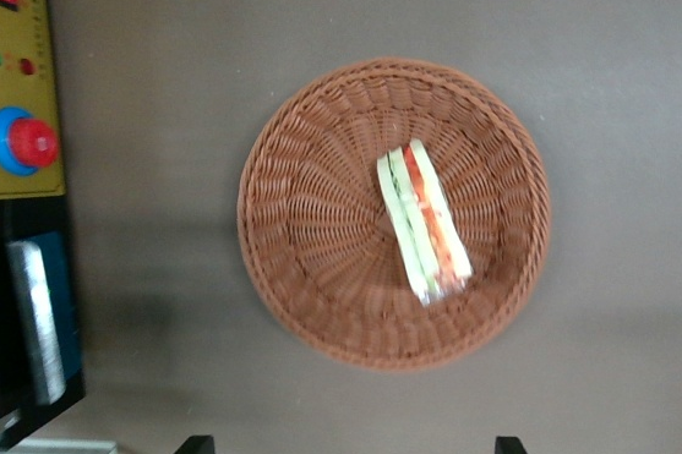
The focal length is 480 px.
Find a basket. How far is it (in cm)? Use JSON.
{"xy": [315, 233], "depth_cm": 50.0}
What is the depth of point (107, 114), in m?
0.48
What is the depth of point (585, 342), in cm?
53.2
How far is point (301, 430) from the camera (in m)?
0.58
